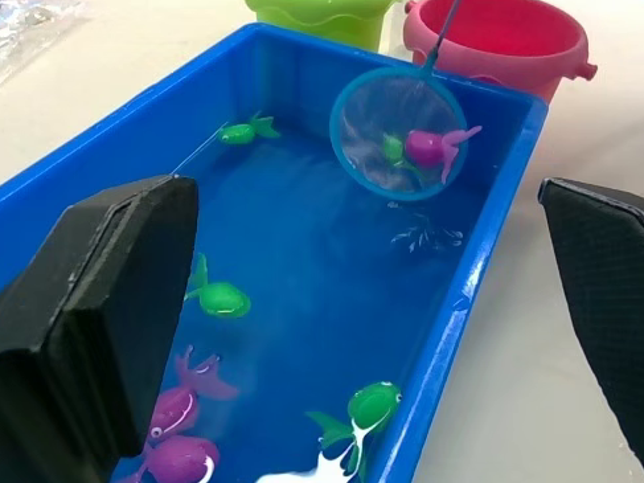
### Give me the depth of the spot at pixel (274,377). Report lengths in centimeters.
22.4 centimeters

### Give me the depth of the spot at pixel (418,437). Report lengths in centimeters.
15.8 centimeters

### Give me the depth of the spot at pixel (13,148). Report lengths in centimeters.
35.8 centimeters

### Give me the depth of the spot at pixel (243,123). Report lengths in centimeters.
35.3 centimeters

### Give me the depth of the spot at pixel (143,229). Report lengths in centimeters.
6.9 centimeters

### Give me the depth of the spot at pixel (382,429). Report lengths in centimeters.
20.4 centimeters

